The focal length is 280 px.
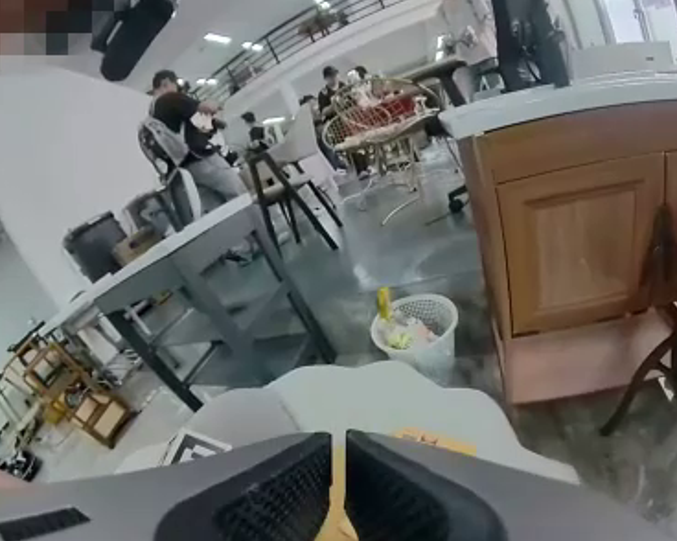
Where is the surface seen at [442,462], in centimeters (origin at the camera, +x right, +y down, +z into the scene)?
(3.3, 6.0, 7.3)

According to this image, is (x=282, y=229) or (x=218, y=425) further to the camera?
(x=282, y=229)

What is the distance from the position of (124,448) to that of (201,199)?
1.699m

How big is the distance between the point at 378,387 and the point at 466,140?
571 mm

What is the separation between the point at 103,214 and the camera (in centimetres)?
221.3

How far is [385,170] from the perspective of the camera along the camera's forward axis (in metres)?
3.290

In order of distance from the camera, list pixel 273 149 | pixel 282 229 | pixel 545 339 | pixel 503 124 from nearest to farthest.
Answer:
1. pixel 503 124
2. pixel 545 339
3. pixel 273 149
4. pixel 282 229

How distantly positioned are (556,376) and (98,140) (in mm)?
4368

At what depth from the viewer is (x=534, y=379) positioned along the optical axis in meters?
0.615

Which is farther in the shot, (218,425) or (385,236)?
(385,236)

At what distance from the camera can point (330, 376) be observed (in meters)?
0.721

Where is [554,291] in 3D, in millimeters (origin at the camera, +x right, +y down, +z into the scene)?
(371, 31, 406)

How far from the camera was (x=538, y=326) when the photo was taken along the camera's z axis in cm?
44.2

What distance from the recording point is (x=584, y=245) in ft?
1.166

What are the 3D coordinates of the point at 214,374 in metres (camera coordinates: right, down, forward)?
(-0.599, 0.495, 1.211)

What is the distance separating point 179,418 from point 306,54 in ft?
22.411

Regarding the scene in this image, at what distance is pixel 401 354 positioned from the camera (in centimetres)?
75.1

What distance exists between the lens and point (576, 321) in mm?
410

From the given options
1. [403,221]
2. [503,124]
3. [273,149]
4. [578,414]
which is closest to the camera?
[503,124]

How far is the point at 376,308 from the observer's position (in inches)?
41.64

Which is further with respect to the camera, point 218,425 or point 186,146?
point 186,146

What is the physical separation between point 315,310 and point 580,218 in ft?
3.207

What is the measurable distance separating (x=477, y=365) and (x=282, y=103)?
6.782 meters
